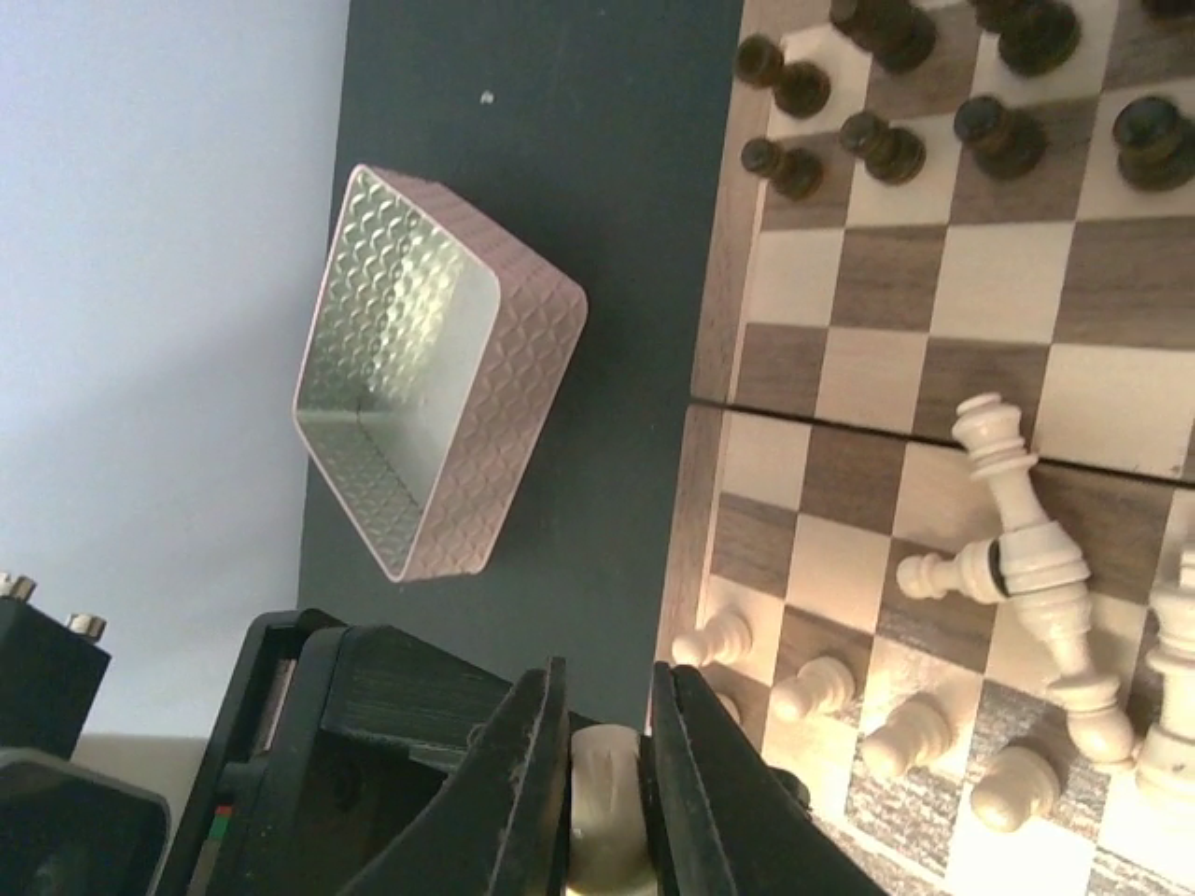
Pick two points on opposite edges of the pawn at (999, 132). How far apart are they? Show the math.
Real span ~ 1.6 cm
Edge pixels: (982, 168), (1011, 109)
Span in pixels = sqrt((1011 - 982)**2 + (168 - 109)**2) = 66 px
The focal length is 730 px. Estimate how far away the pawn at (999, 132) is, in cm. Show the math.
Depth = focal length * real span / span in pixels = 730 * 1.6 / 66 = 17.7 cm
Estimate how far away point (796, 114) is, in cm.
22.8
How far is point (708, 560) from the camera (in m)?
0.26
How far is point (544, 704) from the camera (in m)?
0.08
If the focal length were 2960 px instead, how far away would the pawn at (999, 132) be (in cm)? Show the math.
Depth = focal length * real span / span in pixels = 2960 * 1.6 / 66 = 71.8 cm
